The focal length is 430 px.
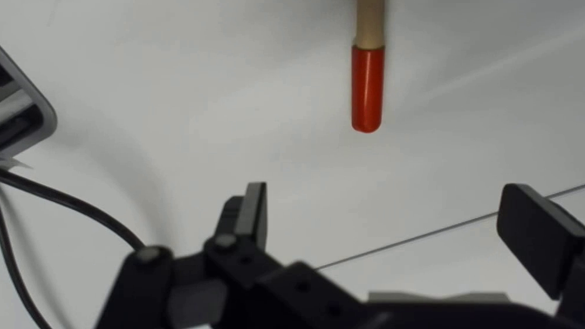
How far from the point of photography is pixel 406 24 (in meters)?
0.214

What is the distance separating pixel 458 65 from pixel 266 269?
0.169 metres

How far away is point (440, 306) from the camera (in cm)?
9.6

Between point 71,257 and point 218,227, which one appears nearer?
point 218,227

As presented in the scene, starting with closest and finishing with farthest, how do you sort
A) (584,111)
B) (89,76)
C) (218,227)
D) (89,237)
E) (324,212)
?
(218,227) < (584,111) < (89,76) < (324,212) < (89,237)

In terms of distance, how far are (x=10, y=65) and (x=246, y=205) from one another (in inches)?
8.04

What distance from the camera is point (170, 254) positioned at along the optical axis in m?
0.109

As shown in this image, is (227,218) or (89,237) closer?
(227,218)

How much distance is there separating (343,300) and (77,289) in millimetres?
341

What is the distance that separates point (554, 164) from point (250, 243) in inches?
8.30

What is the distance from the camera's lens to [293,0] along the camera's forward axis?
0.704 feet

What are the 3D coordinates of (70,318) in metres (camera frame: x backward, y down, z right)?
(-0.385, 0.134, -0.193)

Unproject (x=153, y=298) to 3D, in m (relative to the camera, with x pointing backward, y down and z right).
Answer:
(-0.093, 0.028, -0.029)

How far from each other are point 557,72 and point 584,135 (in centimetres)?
4.4

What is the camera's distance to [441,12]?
20.9 centimetres

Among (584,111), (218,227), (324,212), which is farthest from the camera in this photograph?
(324,212)

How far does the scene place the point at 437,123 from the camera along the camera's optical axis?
0.794 feet

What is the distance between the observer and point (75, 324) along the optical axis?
0.388 m

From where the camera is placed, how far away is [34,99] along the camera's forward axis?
266mm

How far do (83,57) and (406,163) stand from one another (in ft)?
0.652

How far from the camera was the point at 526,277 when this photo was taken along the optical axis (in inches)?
11.71

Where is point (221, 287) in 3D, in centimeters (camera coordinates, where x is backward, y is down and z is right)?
(-11.2, 3.1, -1.8)

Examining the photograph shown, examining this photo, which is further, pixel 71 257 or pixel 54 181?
pixel 71 257
